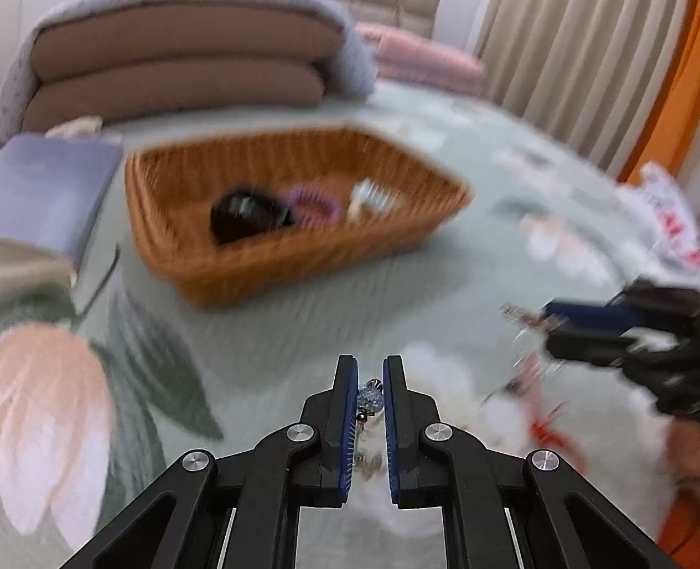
> What is the distance between the camera and the point at (423, 527), in centimeters? Just the number.
14.8
> Checking: how far is the point at (315, 117) from my camera right now, in centimeters? Just the number.
60.4
> which of the point at (102, 179) and the point at (98, 336) does the camera see from farther away
point at (102, 179)
